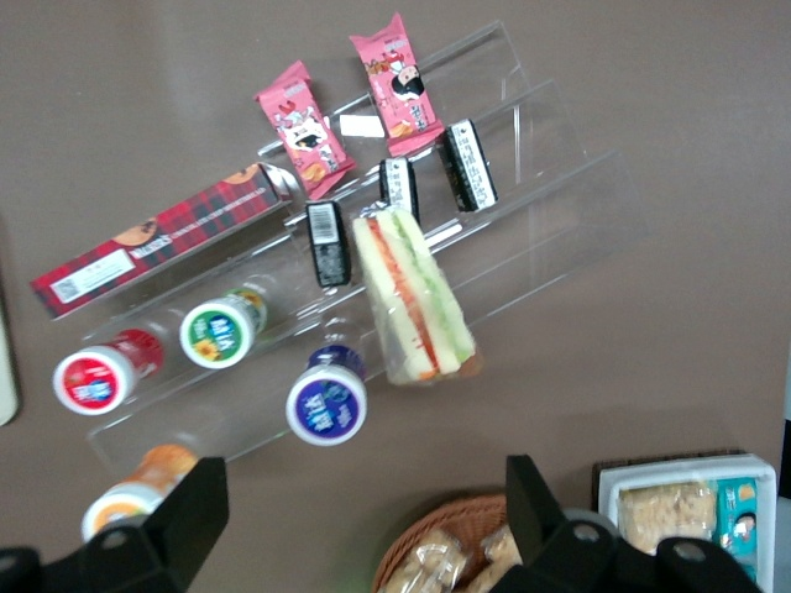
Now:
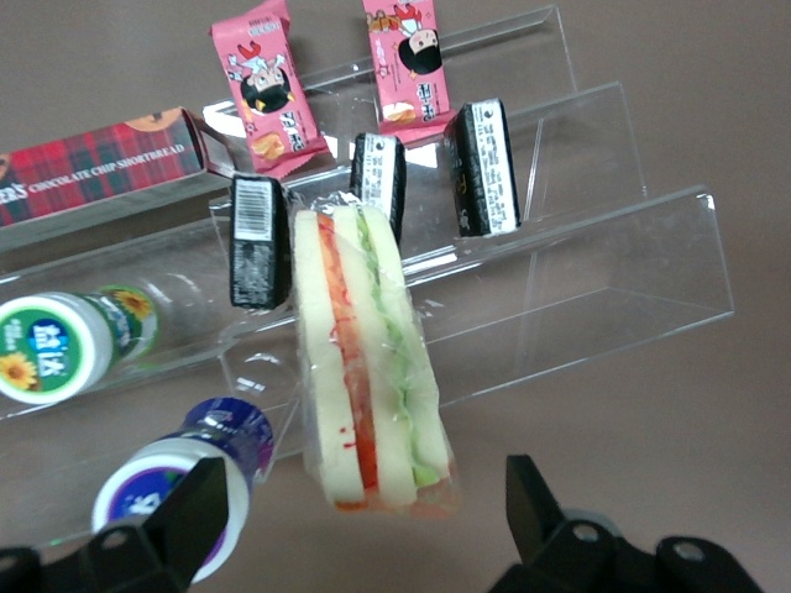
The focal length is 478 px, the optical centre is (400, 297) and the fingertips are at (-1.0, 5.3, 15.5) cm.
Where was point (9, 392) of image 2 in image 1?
[204, 363]
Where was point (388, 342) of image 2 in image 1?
[428, 290]
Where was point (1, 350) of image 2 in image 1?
[195, 339]
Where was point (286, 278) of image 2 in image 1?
[348, 263]
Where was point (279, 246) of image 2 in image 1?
[342, 243]
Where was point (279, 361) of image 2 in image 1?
[346, 323]
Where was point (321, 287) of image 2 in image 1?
[381, 265]
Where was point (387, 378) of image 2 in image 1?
[431, 309]
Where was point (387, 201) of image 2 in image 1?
[407, 201]
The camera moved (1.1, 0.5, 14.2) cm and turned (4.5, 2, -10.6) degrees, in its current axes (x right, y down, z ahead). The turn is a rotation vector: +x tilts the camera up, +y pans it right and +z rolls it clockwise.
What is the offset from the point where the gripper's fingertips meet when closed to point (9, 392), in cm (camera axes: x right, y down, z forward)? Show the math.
Match in image 1: (204, 363)
Lens distortion: small
With the camera's turn undone = (204, 363) rotated by (-4.5, -2, 10.6) degrees = (169, 363)
Disparity in x = 169 - 9 = 160 px
Pixels from centre = 169 - 400 = -231 px
Depth = (focal length · move right - pixels from centre · move ahead) / disparity = (478 · 1.1 - (-231) · 14.2) / 160 = (525.8 - (-3280.2)) / 160 = 3806 / 160 = 23.8 cm
Right of the camera ≈ -19.8 cm
Down from the camera ≈ 4.8 cm
Offset = (right, down, depth) - fingertips = (-19.8, 4.8, 23.8) - (-1.0, 5.3, 15.5) = (-18.8, -0.5, 8.3) cm
Between the fingers? no
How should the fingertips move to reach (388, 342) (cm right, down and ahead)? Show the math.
Match in image 1: (428, 290)
Lens distortion: small
With the camera's turn undone = (428, 290) rotated by (-4.5, -2, 10.6) degrees = (409, 331)
Disparity in x = 409 - 388 = 21 px
Pixels from centre = 409 - 400 = 9 px
Depth = (focal length · move right - pixels from centre · move ahead) / disparity = (478 · 1.1 - 9 · 14.2) / 21 = (525.8 - 127.8) / 21 = 398 / 21 = 19.0 cm
Right of the camera = (x - centre x) · depth / focal length = (388 - 400) · 19.0 / 478 = -0.5 cm
Down from the camera = (y - centre y) · depth / focal length = (342 - 297) · 19.0 / 478 = 1.8 cm
Offset = (right, down, depth) - fingertips = (-0.5, 1.8, 19.0) - (-1.0, 5.3, 15.5) = (0.5, -3.5, 3.5) cm
Between the fingers? no
